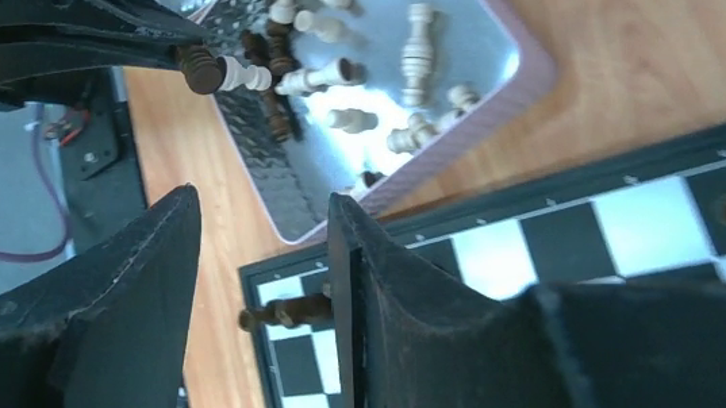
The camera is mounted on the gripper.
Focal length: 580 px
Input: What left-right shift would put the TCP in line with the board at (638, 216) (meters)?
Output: About 0.159 m right.
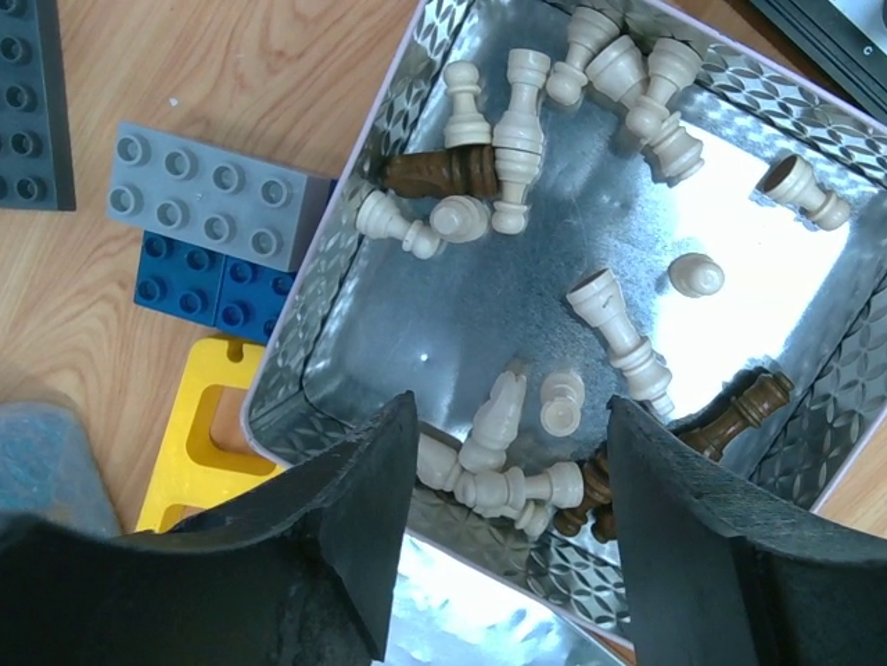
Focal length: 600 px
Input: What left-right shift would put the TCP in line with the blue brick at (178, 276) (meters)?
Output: About 0.121 m left.
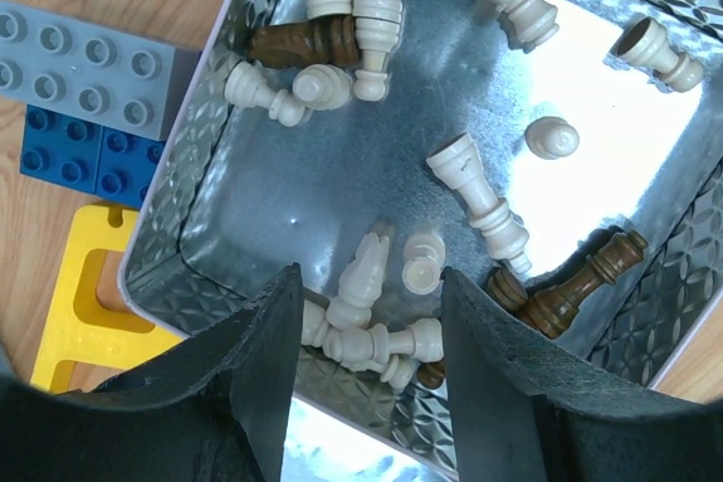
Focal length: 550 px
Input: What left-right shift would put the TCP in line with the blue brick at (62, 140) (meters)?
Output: About 0.118 m left.
